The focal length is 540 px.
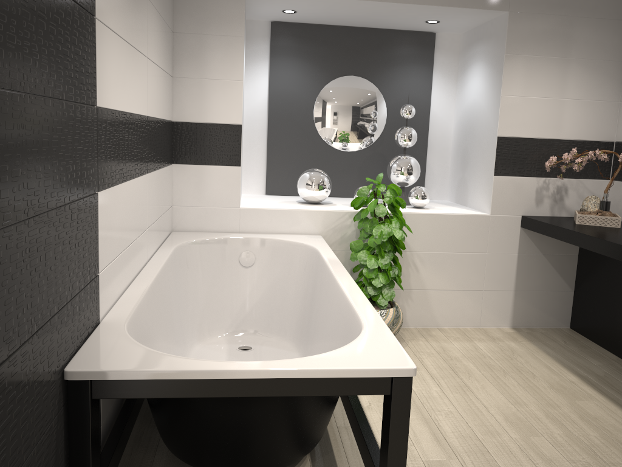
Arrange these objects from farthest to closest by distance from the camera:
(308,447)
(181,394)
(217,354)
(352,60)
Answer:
(352,60)
(217,354)
(308,447)
(181,394)

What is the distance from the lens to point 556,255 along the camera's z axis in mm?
3975

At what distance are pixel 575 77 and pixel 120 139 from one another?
10.4 feet

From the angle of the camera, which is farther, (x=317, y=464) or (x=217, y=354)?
(x=217, y=354)

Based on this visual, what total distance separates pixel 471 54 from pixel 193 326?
2.95 m

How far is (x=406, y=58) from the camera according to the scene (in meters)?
4.45

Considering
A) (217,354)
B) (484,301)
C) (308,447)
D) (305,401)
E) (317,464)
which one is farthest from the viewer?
(484,301)

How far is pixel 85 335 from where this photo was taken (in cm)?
170

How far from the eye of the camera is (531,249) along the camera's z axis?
394 cm

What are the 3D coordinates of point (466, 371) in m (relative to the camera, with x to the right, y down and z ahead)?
(0.93, 0.93, 3.22)

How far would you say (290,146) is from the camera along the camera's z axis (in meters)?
4.45

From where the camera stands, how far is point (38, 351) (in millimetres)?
1312

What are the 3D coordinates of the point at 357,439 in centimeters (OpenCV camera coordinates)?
(18, 88, 210)

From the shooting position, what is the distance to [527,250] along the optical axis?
3940 mm

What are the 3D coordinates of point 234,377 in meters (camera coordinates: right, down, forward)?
(-0.22, 0.46, 1.53)

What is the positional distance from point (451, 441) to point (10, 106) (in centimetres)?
222

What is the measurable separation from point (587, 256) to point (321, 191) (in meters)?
1.98

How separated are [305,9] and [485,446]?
302 cm

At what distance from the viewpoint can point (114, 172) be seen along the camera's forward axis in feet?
6.61

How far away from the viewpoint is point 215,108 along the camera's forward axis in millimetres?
3540

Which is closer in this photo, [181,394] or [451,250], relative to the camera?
[181,394]

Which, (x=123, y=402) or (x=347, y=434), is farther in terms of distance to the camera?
(x=347, y=434)

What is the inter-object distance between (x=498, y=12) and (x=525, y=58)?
1.21 feet
